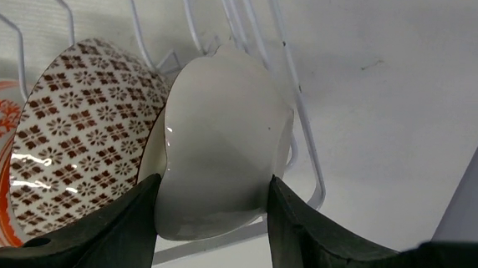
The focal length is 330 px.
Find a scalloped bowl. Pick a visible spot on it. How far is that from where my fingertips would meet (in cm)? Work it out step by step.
Where the fingertips would meet: pixel (213, 183), depth ≈ 14.9 cm
Scalloped bowl: pixel (222, 144), depth ≈ 12.4 cm
Forward = object depth − fingertip depth = 12.4 − 14.9 = -2.5 cm
Right of the fingertips ≈ 0.5 cm
Down from the fingertips ≈ -1.8 cm
Distance = √(forward² + right² + down²) = √((-2.5)² + 0.5² + (-1.8)²) = 3.1 cm
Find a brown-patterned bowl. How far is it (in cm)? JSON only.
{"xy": [83, 128], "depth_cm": 13.2}
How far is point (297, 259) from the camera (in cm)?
8.7
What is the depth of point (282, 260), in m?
0.113
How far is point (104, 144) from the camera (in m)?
0.134
